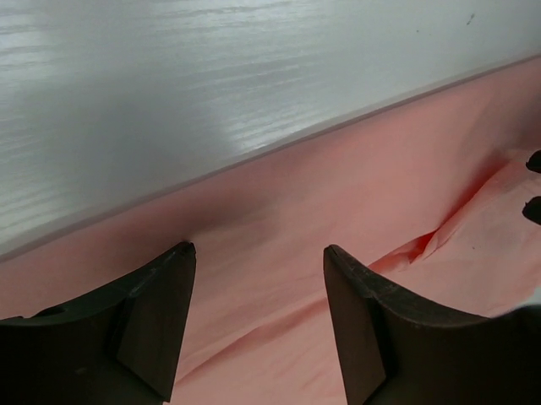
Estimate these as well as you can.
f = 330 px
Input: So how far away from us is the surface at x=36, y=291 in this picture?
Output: 5.2 in
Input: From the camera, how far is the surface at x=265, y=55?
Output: 5.2 in
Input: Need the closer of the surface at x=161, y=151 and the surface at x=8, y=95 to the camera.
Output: the surface at x=8, y=95
